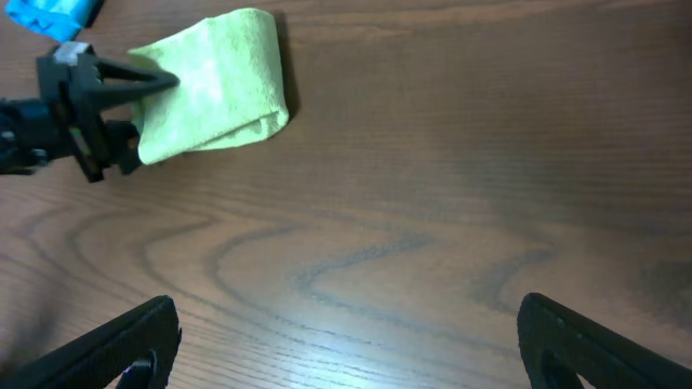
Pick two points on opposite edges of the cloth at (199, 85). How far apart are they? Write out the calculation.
Actual size ≈ 12.9 cm
Edge pixels: (154, 95), (280, 69)
Size in the image = sqrt((280 - 154)^2 + (95 - 69)^2) = 129 px
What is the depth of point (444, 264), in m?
0.254
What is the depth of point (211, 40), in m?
0.326
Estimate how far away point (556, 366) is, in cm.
8.2
